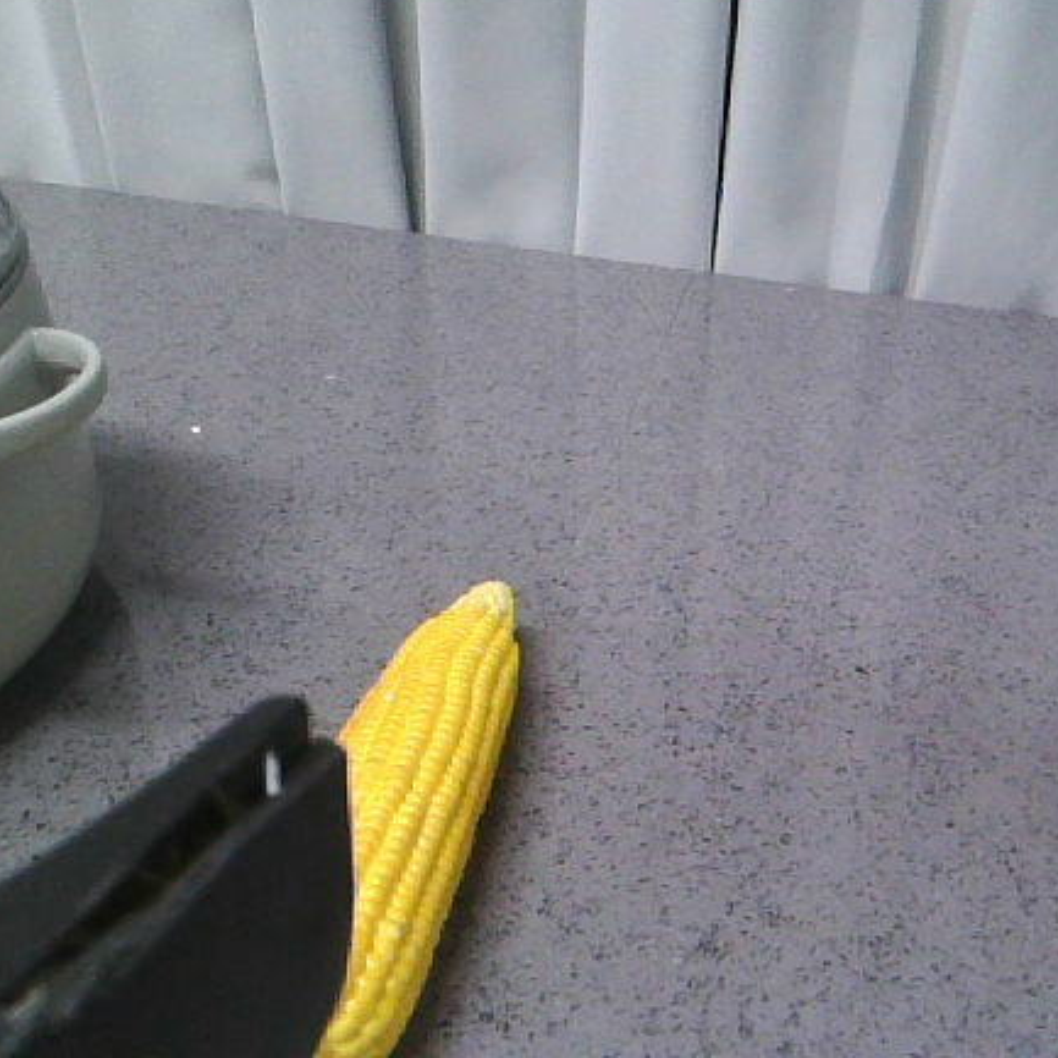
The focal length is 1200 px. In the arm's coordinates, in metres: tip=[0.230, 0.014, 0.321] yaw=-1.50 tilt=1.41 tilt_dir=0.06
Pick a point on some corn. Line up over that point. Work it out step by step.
Corn: at (426, 802)
Spot straight below the gripper: below the image
Offset right in the image ≈ -0.074 m
Offset up in the image ≈ 0.154 m
Image right, in the arm's axes = (cos(yaw), sin(yaw)) = (cos(-1.50), sin(-1.50)) = (0.071, -0.997)
Image up, in the arm's axes = (-sin(yaw), cos(yaw)) = (0.997, 0.071)
Move = offset right * image right + offset up * image up = -0.074 * (0.071, -0.997) + 0.154 * (0.997, 0.071) = (0.148, 0.085) m
New position = tip + move = (0.230, 0.014) + (0.148, 0.085) = (0.378, 0.099) m
Distance to move = sqrt(0.148^2 + 0.085^2) = 0.171 m
Lined up before the move (within 0.02 m)? 0.171 >= 0.02, so no
